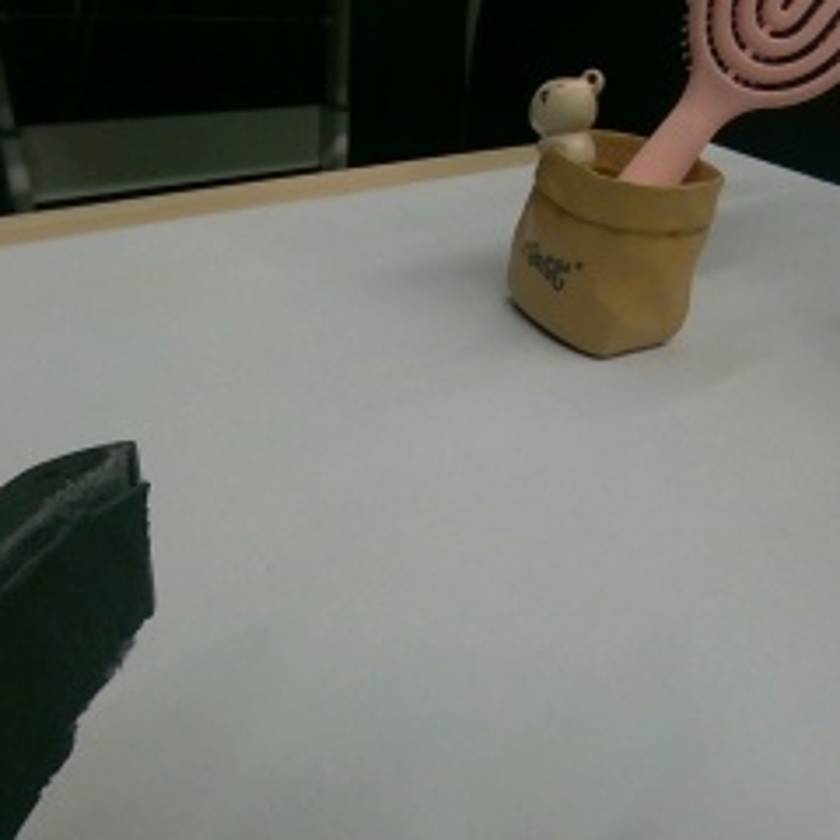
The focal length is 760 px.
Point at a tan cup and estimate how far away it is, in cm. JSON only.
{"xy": [607, 236], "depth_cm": 29.7}
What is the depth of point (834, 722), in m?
0.187
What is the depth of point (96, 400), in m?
0.261
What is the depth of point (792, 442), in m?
0.291
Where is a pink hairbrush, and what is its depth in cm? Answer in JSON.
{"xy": [775, 47], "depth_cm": 28.1}
